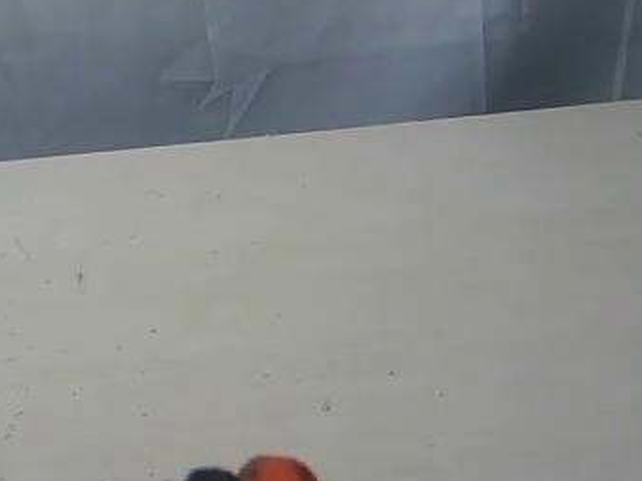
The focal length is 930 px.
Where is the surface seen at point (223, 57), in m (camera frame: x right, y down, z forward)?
(-0.080, -0.148, 0.766)

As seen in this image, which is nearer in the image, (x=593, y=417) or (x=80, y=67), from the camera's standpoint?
(x=593, y=417)

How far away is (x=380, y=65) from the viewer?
0.782 metres

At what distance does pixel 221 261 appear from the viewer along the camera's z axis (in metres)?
0.535

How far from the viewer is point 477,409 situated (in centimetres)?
41.6

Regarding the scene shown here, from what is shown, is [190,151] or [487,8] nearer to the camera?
[190,151]

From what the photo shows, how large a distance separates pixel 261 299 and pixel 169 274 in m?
0.061

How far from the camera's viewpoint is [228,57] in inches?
30.16

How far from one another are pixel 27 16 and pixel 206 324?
14.71 inches

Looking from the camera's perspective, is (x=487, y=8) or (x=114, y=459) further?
(x=487, y=8)

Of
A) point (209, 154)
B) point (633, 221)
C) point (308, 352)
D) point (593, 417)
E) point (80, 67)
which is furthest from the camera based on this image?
point (80, 67)

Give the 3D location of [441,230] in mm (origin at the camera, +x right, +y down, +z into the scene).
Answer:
(70, -5, 555)

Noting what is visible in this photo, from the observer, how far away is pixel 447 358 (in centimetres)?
44.8

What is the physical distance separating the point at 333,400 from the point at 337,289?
0.092m

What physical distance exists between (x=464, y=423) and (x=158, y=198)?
281mm

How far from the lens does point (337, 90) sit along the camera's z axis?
2.587 ft

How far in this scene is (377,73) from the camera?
78.4 centimetres

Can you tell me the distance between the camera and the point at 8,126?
771 millimetres

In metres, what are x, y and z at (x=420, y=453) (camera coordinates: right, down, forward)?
(0.041, 0.089, 0.392)

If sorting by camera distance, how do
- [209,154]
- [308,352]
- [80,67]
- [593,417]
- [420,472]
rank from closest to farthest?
[420,472], [593,417], [308,352], [209,154], [80,67]

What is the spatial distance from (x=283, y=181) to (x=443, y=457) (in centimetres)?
27.5

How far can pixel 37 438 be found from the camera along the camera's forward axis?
405 millimetres

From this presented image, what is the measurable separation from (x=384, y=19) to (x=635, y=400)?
1.413 feet
